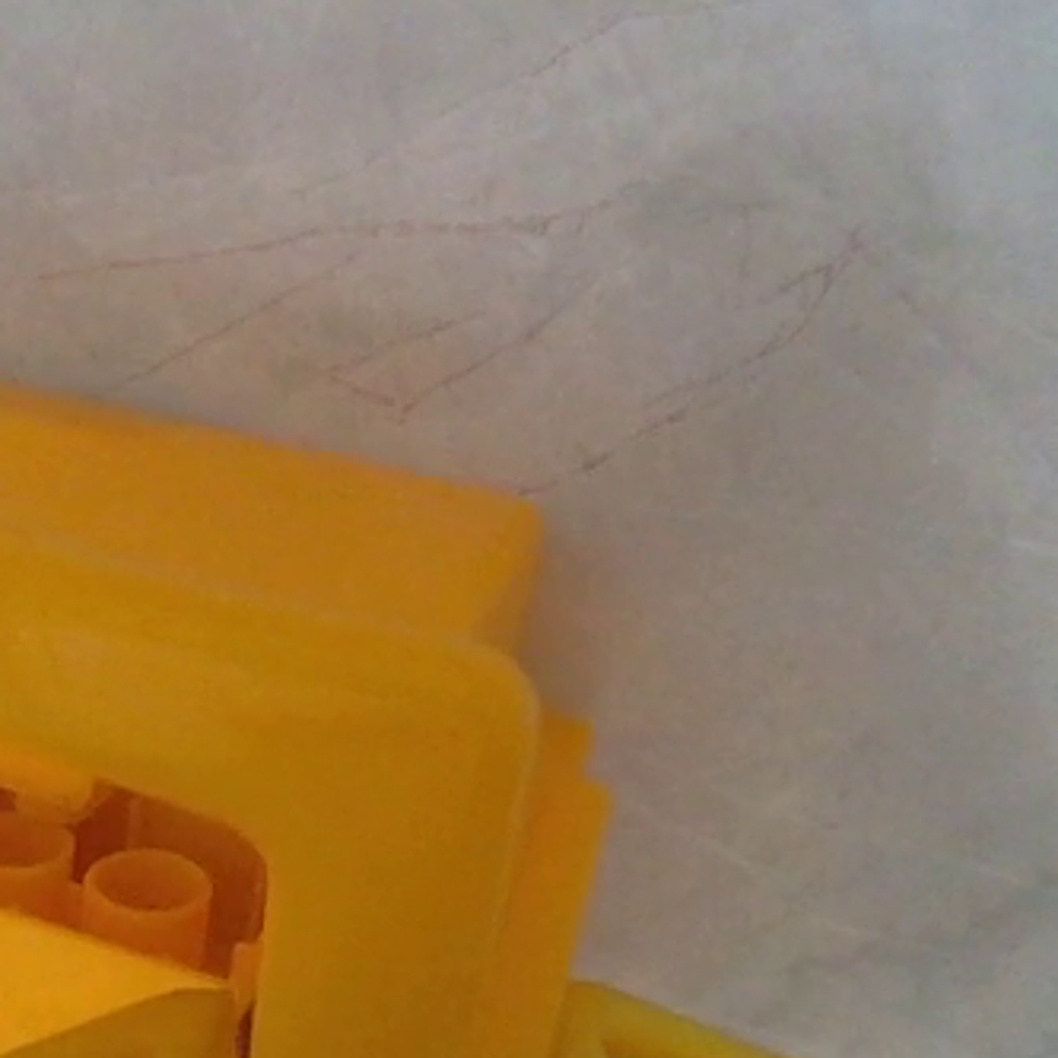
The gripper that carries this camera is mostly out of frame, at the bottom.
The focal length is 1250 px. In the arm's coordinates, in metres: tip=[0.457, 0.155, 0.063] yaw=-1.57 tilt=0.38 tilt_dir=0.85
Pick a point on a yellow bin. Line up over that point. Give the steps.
Yellow bin: pixel (366, 770)
Spot straight below the gripper: (370, 1053)
Gap right in the picture ≈ 0.005 m
Gap up in the picture ≈ 0.029 m
Picture right, in the arm's axes = (cos(yaw), sin(yaw)) = (cos(-1.57), sin(-1.57)) = (0.001, -1.000)
Picture up, in the arm's axes = (-sin(yaw), cos(yaw)) = (1.000, 0.001)
Move = gap right × picture right + gap up × picture up = 0.005 × (0.001, -1.000) + 0.029 × (1.000, 0.001) = (0.029, -0.005) m
New position = tip + move = (0.457, 0.155) + (0.029, -0.005) = (0.486, 0.150) m
Length of the move = √(0.029² + (-0.005)²) = 0.029 m
Lined up before moving (within 0.02 m)? 0.029 ≥ 0.02, so no
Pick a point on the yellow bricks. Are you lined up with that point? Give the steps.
Yellow bricks: pixel (1, 881)
Spot straight below the gripper: (370, 1053)
Gap right in the picture ≈ -0.042 m
Gap up in the picture ≈ 0.000 m
Picture right, in the arm's axes = (cos(yaw), sin(yaw)) = (cos(-1.57), sin(-1.57)) = (0.001, -1.000)
Picture up, in the arm's axes = (-sin(yaw), cos(yaw)) = (1.000, 0.001)
Move = gap right × picture right + gap up × picture up = -0.042 × (0.001, -1.000) + 0.000 × (1.000, 0.001) = (0.000, 0.042) m
New position = tip + move = (0.457, 0.155) + (0.000, 0.042) = (0.457, 0.197) m
Length of the move = √(0.000² + 0.042²) = 0.042 m
Lined up (within 0.02 m)? 0.042 ≥ 0.02, so no
